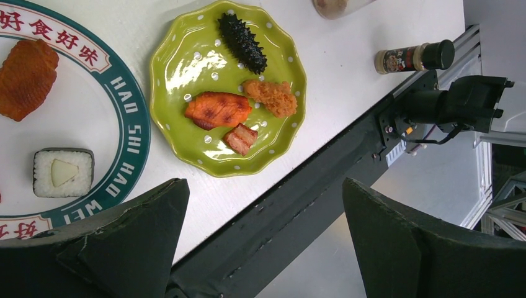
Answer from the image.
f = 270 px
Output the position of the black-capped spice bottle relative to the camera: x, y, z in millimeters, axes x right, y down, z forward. (233, -136, 379)
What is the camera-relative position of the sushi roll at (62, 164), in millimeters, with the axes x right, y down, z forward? (-174, 11, 227)
